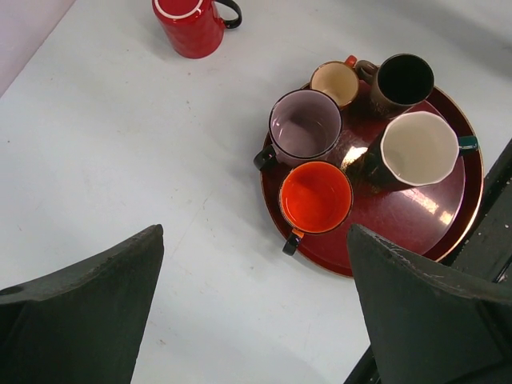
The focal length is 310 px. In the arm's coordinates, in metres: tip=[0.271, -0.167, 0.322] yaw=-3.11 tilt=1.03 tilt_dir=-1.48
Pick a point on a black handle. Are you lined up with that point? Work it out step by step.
Black handle: pixel (266, 159)
Where the gripper would land if it went straight down: (279, 236)
Offset right in the image ≈ -0.011 m
Offset up in the image ≈ 0.095 m
Image right, in the arm's axes = (cos(yaw), sin(yaw)) = (cos(-3.11), sin(-3.11)) = (-1.000, -0.032)
Image up, in the arm's axes = (-sin(yaw), cos(yaw)) = (0.032, -1.000)
Move = offset right × image right + offset up × image up = -0.011 × (-1.000, -0.032) + 0.095 × (0.032, -1.000) = (0.014, -0.095) m
New position = tip + move = (0.271, -0.167) + (0.014, -0.095) = (0.285, -0.262) m
Distance to move = √(0.014² + (-0.095)²) = 0.096 m
Lined up (within 0.02 m)? 0.096 ≥ 0.02, so no
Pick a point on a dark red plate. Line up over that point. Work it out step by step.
Dark red plate: pixel (427, 219)
Where the gripper would land if it went straight down: (279, 236)
Offset right in the image ≈ 0.211 m
Offset up in the image ≈ 0.021 m
Image right, in the arm's axes = (cos(yaw), sin(yaw)) = (cos(-3.11), sin(-3.11)) = (-1.000, -0.032)
Image up, in the arm's axes = (-sin(yaw), cos(yaw)) = (0.032, -1.000)
Move = offset right × image right + offset up × image up = 0.211 × (-1.000, -0.032) + 0.021 × (0.032, -1.000) = (-0.210, -0.028) m
New position = tip + move = (0.271, -0.167) + (-0.210, -0.028) = (0.061, -0.195) m
Distance to move = √((-0.210)² + (-0.028)²) = 0.212 m
Lined up to begin with (within 0.02 m)? 0.212 ≥ 0.02, so no
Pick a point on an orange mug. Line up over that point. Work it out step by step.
Orange mug: pixel (315, 192)
Where the gripper would land if it went straight down: (279, 236)
Offset right in the image ≈ 0.054 m
Offset up in the image ≈ 0.062 m
Image right, in the arm's axes = (cos(yaw), sin(yaw)) = (cos(-3.11), sin(-3.11)) = (-1.000, -0.032)
Image up, in the arm's axes = (-sin(yaw), cos(yaw)) = (0.032, -1.000)
Move = offset right × image right + offset up × image up = 0.054 × (-1.000, -0.032) + 0.062 × (0.032, -1.000) = (-0.052, -0.064) m
New position = tip + move = (0.271, -0.167) + (-0.052, -0.064) = (0.219, -0.231) m
Distance to move = √((-0.052)² + (-0.064)²) = 0.082 m
Lined up to begin with (within 0.02 m)? 0.082 ≥ 0.02, so no
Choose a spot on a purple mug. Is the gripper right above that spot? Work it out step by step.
Purple mug: pixel (306, 122)
Where the gripper would land if it went straight down: (279, 236)
Offset right in the image ≈ 0.044 m
Offset up in the image ≈ 0.166 m
Image right, in the arm's axes = (cos(yaw), sin(yaw)) = (cos(-3.11), sin(-3.11)) = (-1.000, -0.032)
Image up, in the arm's axes = (-sin(yaw), cos(yaw)) = (0.032, -1.000)
Move = offset right × image right + offset up × image up = 0.044 × (-1.000, -0.032) + 0.166 × (0.032, -1.000) = (-0.039, -0.167) m
New position = tip + move = (0.271, -0.167) + (-0.039, -0.167) = (0.232, -0.334) m
Distance to move = √((-0.039)² + (-0.167)²) = 0.171 m
Lined up (within 0.02 m)? 0.171 ≥ 0.02, so no
